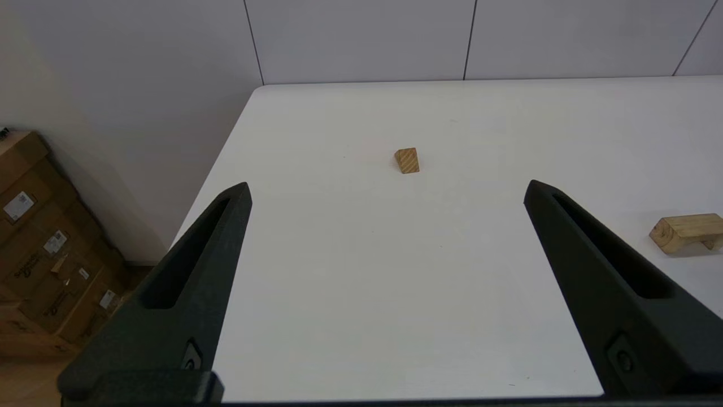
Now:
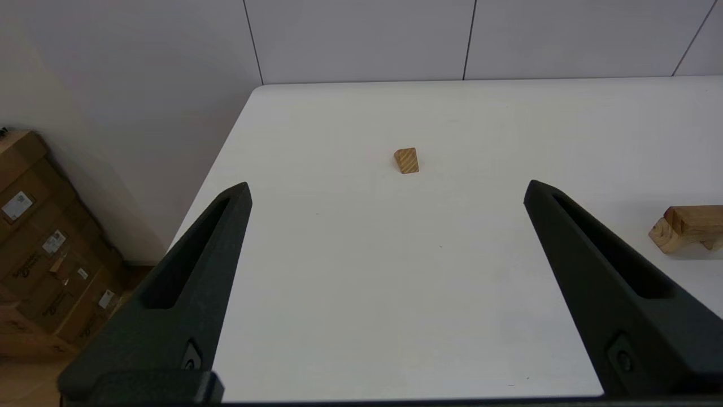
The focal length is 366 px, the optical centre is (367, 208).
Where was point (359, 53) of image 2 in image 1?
[360, 53]
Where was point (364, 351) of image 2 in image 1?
[365, 351]
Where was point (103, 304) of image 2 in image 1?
[103, 304]
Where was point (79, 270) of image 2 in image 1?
[80, 270]
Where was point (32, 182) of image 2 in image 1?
[33, 183]
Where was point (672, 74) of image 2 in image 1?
[673, 74]
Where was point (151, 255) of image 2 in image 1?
[152, 255]
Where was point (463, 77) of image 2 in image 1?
[464, 77]
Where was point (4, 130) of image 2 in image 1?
[6, 130]
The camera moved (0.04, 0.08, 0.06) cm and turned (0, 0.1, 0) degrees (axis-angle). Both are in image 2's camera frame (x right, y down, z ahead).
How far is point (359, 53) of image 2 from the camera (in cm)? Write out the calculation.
In image 1: (360, 53)
Lens distortion: small
With the camera's turn undone = (360, 53) rotated by (0, -0.1, 0) degrees = (359, 53)
Parallax in x = 359 - 359 = 0 px, too small to triangulate
Depth: about 69.1 cm
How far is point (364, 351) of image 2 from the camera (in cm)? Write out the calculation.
In image 1: (365, 351)
Lens distortion: small
With the camera's turn undone = (365, 351) rotated by (0, -0.1, 0) degrees = (364, 351)
Parallax in x = 364 - 364 = 0 px, too small to triangulate
Depth: about 32.5 cm
